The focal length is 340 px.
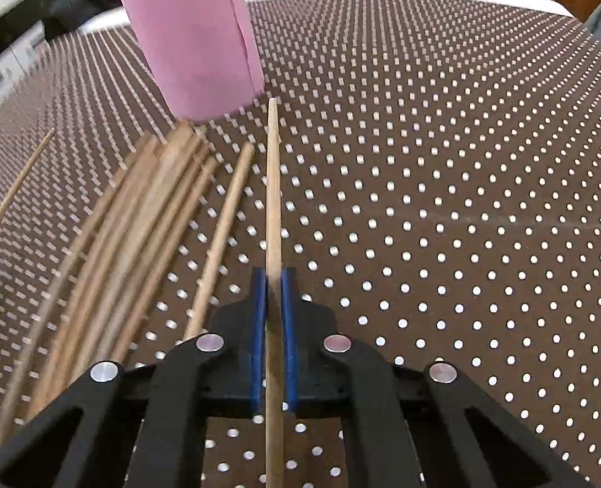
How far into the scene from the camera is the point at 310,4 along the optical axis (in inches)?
12.51

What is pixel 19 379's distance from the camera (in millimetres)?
137

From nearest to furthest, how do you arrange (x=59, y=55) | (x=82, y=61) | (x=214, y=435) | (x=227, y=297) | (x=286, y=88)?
(x=214, y=435)
(x=227, y=297)
(x=286, y=88)
(x=82, y=61)
(x=59, y=55)

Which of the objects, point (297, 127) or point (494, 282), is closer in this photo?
point (494, 282)

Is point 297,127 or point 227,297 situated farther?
point 297,127

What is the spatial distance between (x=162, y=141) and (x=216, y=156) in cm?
4.9

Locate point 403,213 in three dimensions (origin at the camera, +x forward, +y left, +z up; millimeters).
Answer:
(167, -52, 14)

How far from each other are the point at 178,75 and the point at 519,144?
229mm

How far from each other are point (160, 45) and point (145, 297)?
15.5 centimetres

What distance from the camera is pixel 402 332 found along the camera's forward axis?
0.452 feet

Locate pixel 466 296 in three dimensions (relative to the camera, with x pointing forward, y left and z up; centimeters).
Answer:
(14.1, -7.5, -2.6)

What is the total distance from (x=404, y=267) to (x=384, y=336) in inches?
1.32

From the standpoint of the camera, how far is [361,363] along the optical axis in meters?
0.072

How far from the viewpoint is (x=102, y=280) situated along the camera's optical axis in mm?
164

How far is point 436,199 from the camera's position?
0.170 m

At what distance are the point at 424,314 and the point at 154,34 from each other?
0.218m

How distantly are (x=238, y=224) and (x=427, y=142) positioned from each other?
120 mm

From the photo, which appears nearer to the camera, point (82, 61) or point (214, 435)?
point (214, 435)

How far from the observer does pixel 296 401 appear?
0.216ft

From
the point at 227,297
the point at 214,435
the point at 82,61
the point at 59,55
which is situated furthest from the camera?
the point at 59,55

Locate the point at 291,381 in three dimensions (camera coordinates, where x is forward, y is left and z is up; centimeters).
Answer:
(7.0, 0.1, -3.0)

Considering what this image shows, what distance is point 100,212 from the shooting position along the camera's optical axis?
7.59 inches

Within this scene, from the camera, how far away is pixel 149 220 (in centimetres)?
18.2
